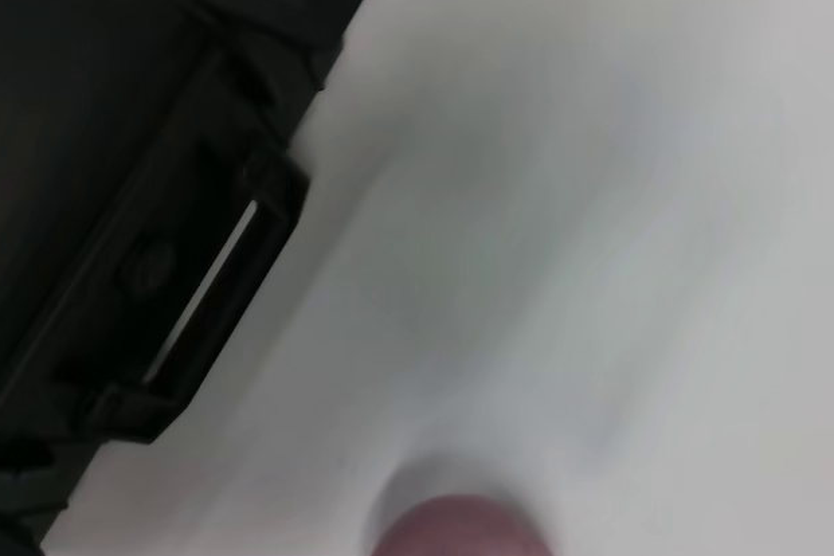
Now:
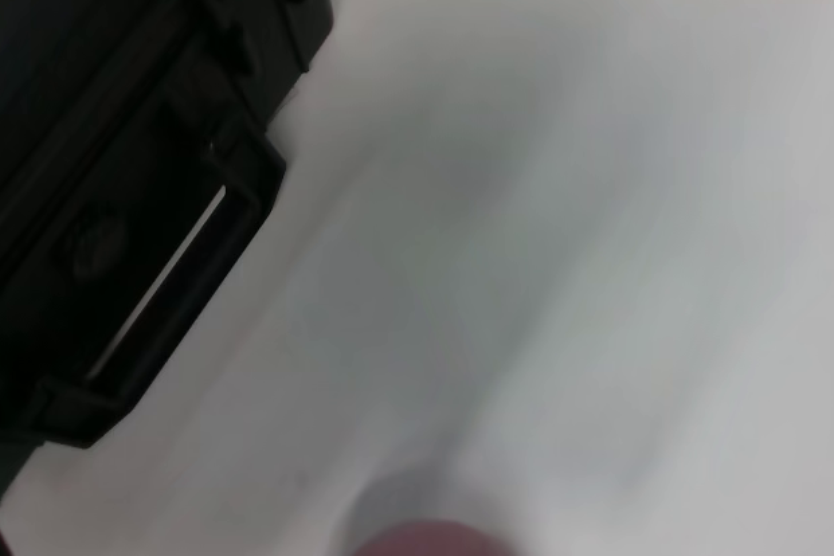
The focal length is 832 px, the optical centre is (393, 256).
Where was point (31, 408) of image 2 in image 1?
[101, 412]
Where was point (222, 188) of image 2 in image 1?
[253, 202]
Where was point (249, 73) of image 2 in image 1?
[274, 105]
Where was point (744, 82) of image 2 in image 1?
[727, 80]
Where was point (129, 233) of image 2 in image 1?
[176, 252]
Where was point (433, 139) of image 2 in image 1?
[442, 147]
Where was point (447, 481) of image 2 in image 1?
[470, 457]
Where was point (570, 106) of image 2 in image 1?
[566, 110]
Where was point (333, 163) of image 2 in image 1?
[352, 174]
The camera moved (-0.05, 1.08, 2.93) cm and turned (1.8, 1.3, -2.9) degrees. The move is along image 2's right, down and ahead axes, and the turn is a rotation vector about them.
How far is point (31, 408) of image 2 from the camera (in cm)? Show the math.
Same point in image 1: (101, 412)
Lens distortion: small
Corrected for the turn = (101, 412) rotated by (-1.8, -1.3, 2.9) degrees = (69, 425)
Parallax in x = 69 - 31 = 38 px
Pixels from centre = 69 - 393 = -324 px
Depth = (focal length × move right - pixels from centre × move ahead) / parallax = (832 × (-0.05) - (-324) × 2.93) / 38 = (-41.6 - (-949.32)) / 38 = 907.72 / 38 = 23.9 cm
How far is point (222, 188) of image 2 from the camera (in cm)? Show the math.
Same point in image 1: (253, 202)
Lens distortion: small
Corrected for the turn = (253, 202) rotated by (-1.8, -1.3, 2.9) degrees = (236, 221)
Parallax in y = 221 - 188 = 33 px
Pixels from centre = 221 - 256 = -35 px
Depth = (focal length × move down - pixels from centre × move ahead) / parallax = (832 × 1.08 - (-35) × 2.93) / 33 = (898.56 - (-102.55)) / 33 = 1001.11 / 33 = 30.3 cm
